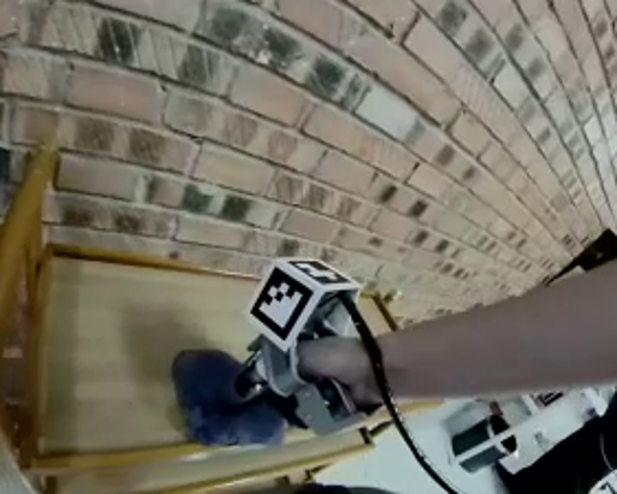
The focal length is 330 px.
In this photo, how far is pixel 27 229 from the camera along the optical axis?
258 millimetres

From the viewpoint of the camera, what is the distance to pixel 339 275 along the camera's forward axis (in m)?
0.32

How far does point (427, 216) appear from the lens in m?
0.74

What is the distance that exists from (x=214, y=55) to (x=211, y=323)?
350 millimetres

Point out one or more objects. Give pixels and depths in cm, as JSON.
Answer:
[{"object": "cloth", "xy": [227, 396], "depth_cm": 33.0}, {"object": "shelf", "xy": [97, 350], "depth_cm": 33.1}]

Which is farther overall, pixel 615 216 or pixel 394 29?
pixel 615 216

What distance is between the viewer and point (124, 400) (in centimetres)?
30.2

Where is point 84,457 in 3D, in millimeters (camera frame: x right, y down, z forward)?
(-211, 181, 229)

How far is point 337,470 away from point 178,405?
3.220 ft

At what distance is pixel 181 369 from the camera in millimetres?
349

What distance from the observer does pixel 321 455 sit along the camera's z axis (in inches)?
22.80

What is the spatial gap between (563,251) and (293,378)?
137.6 cm

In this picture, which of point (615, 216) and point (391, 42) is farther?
point (615, 216)

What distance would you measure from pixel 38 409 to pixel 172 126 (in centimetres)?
37.0

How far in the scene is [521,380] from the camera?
21.7 cm

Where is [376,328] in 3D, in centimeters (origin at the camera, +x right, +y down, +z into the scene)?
(14.1, 16.4, 65.9)

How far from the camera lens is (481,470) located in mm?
1373
